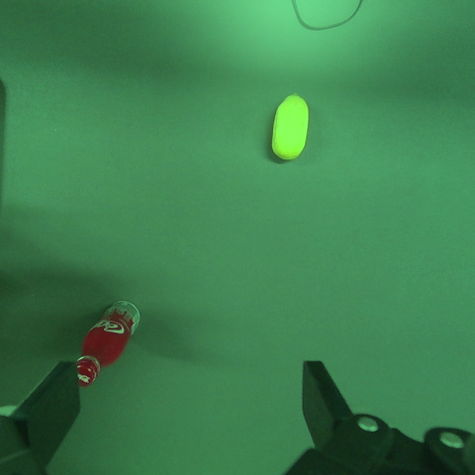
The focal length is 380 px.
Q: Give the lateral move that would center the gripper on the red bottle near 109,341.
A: 11.9 cm to the left
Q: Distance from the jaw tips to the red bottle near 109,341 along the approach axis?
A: approximately 30.9 cm
